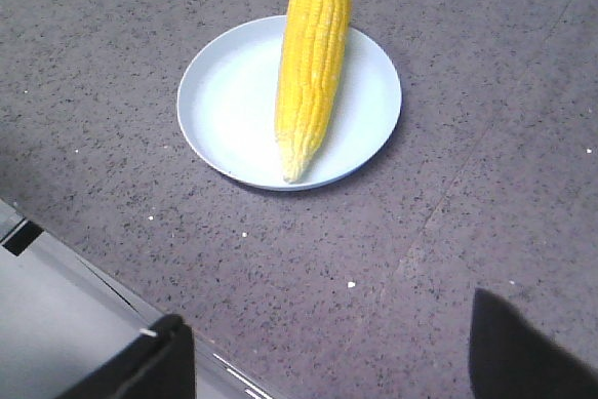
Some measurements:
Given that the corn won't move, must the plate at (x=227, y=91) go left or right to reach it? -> right
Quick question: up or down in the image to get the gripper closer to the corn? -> up
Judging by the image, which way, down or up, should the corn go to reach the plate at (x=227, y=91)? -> down
